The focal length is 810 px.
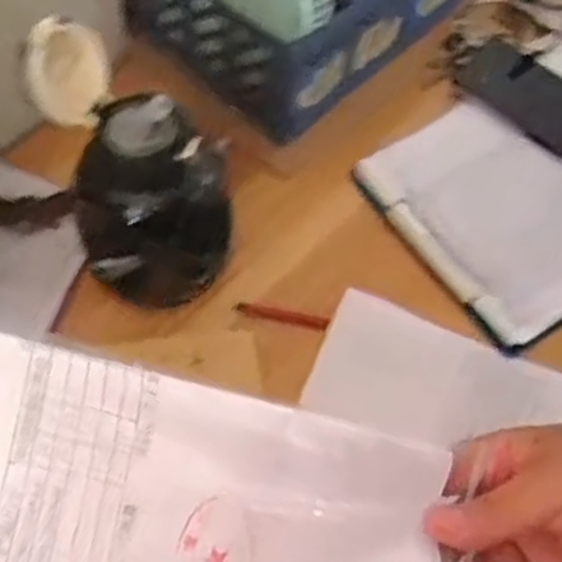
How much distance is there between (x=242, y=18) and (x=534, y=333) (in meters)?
0.358

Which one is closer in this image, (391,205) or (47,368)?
(47,368)

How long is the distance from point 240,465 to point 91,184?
12.67 inches

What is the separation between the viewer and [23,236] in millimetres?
706

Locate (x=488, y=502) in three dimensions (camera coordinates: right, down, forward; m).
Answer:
(0.088, 0.096, 0.355)

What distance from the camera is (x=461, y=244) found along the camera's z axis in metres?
0.741

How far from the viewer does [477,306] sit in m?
0.712

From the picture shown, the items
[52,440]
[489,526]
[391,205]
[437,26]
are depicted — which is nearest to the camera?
[52,440]

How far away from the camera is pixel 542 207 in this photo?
2.533 feet

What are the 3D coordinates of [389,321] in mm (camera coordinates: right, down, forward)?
(88, 35, 686)

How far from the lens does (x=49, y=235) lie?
2.299 feet

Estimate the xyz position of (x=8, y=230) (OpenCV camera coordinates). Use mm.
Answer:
(-247, -46, 708)

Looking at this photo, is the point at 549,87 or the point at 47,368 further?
the point at 549,87

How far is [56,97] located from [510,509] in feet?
1.272

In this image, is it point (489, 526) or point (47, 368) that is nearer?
point (47, 368)

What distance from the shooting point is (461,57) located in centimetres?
82.5

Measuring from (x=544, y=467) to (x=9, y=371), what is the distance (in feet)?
0.740

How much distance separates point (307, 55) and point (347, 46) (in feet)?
0.139

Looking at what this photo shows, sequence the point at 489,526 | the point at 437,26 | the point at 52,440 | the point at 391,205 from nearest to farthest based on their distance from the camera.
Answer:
the point at 52,440, the point at 489,526, the point at 391,205, the point at 437,26

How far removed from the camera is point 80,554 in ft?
0.881

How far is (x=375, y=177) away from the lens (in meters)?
0.753

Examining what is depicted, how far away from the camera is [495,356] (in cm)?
68.8

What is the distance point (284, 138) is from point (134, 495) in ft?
1.772
